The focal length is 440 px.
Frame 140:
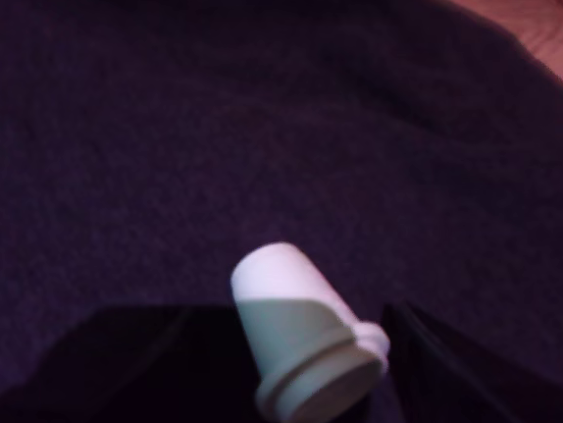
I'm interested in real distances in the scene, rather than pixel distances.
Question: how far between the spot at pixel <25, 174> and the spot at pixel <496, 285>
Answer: About 0.163 m.

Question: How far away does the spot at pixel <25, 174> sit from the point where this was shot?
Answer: About 0.147 m.

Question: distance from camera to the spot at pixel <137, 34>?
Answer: About 0.193 m.

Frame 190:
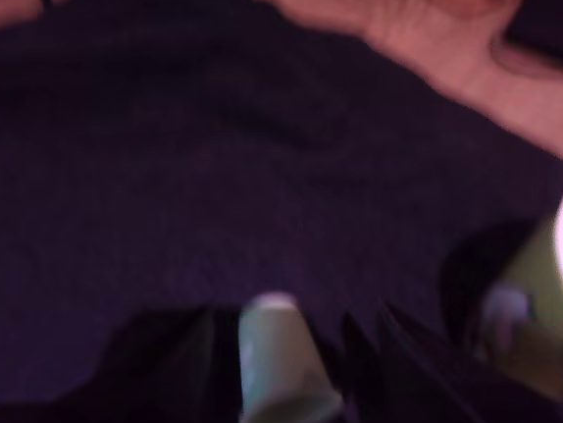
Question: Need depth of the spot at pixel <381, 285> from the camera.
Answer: About 0.187 m.

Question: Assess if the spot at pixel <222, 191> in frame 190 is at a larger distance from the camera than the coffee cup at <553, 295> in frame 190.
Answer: Yes.

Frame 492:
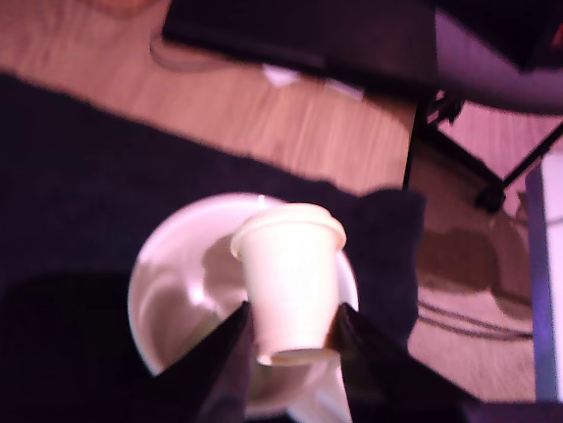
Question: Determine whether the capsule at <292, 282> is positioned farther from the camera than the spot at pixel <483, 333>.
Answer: No.

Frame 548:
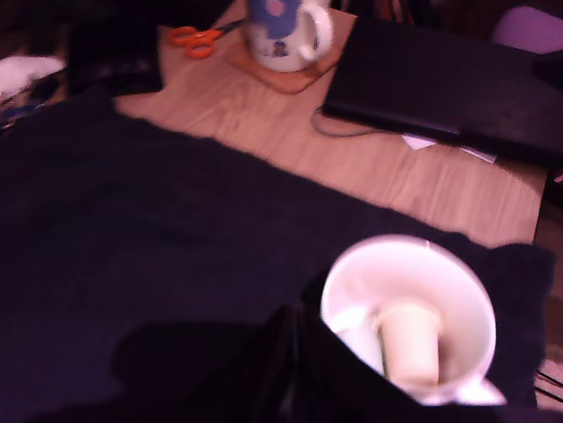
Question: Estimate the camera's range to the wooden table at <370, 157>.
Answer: About 0.380 m.

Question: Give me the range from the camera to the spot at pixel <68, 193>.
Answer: About 0.293 m.

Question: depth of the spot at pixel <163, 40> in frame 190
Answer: About 0.225 m.

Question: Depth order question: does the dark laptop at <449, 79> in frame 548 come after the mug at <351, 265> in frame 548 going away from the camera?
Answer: Yes.

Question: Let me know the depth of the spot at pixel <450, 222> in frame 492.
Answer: About 1.297 m.

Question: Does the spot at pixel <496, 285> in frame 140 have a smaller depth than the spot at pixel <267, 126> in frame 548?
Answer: Yes.

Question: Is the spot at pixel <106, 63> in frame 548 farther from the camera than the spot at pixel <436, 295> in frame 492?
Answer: No.

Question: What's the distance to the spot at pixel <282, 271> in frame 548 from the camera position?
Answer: About 0.295 m.

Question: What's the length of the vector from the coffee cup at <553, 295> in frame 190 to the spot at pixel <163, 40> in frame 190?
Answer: About 0.200 m.

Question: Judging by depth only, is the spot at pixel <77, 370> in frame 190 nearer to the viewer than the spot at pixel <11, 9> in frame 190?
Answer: Yes.

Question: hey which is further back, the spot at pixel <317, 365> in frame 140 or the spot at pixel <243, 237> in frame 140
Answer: The spot at pixel <243, 237> in frame 140.

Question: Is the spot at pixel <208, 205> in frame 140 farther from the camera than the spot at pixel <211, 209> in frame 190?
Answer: No.

